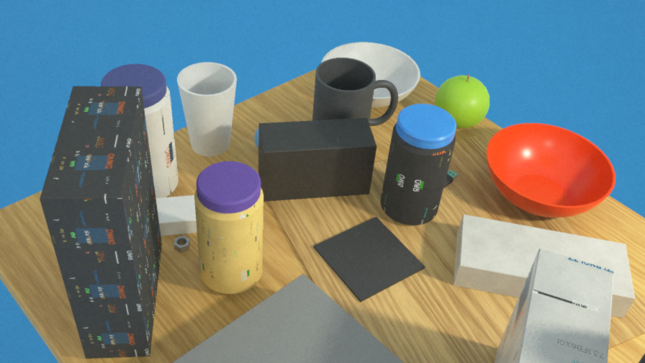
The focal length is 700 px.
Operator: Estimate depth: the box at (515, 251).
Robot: 0.760 m
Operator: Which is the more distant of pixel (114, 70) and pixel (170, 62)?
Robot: Pixel (170, 62)
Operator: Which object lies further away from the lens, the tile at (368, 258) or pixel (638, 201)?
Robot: Pixel (638, 201)
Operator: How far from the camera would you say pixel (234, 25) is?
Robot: 2.727 m
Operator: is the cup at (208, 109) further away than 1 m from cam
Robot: No
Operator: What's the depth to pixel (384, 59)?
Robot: 1.046 m
